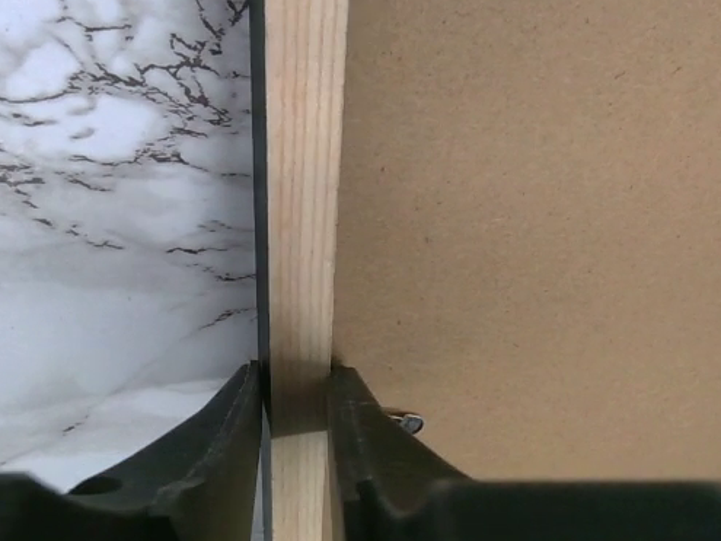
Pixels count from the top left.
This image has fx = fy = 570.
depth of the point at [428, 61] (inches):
4.7
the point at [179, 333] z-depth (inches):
5.6
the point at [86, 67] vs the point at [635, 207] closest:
point at [86, 67]
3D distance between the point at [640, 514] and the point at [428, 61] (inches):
4.1
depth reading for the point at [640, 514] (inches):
1.3
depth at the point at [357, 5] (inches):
4.4
